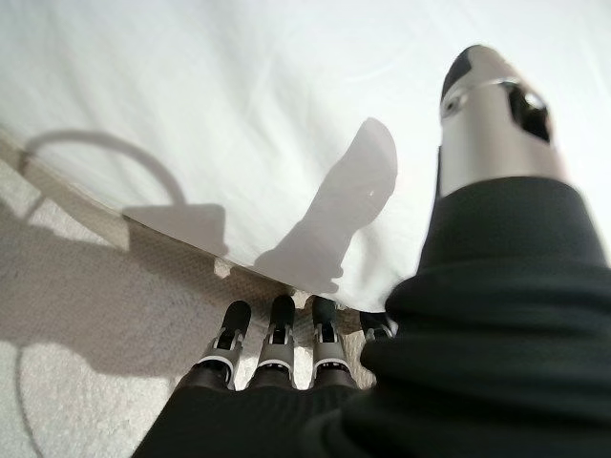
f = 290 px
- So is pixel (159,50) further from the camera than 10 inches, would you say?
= no
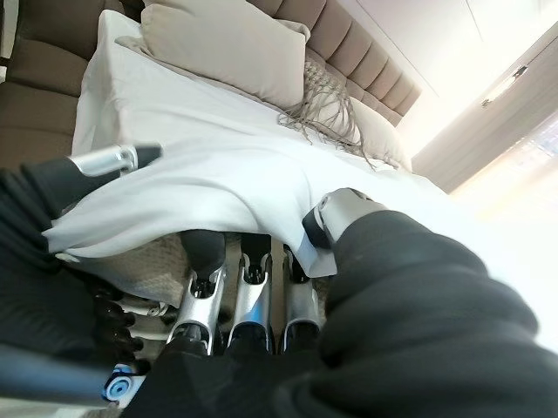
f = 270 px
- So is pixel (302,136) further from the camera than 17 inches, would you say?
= yes
